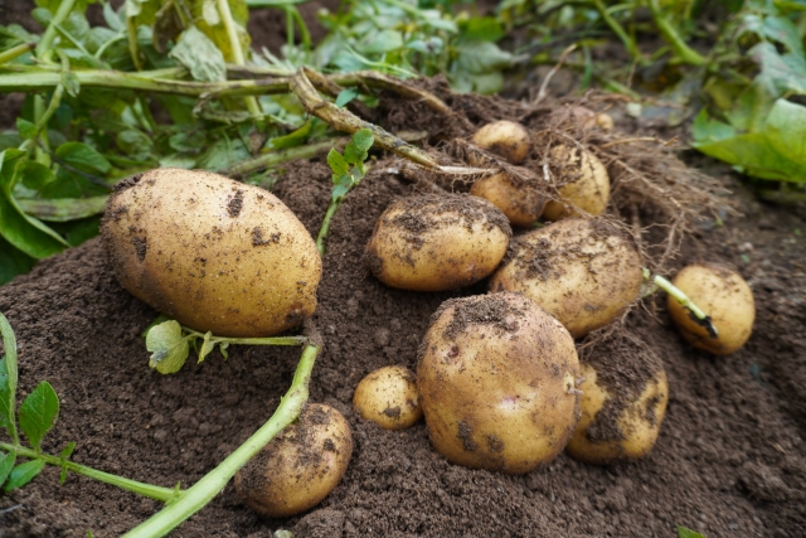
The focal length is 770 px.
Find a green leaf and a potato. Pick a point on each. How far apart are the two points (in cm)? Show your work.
Green leaf: pixel (39, 413), depth ≈ 32.4 cm
Potato: pixel (210, 251), depth ≈ 35.8 cm
Offset across the image ≈ 9.5 cm
Depth offset = 35.8 − 32.4 = 3.4 cm
Distance = √(offset across the image² + depth offset²) = √(9.5² + 3.4²) = 10.1 cm
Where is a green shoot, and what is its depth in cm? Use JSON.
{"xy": [203, 344], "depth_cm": 36.2}
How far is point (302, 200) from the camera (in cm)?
43.3
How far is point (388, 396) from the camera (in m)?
0.382
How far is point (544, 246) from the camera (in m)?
0.418
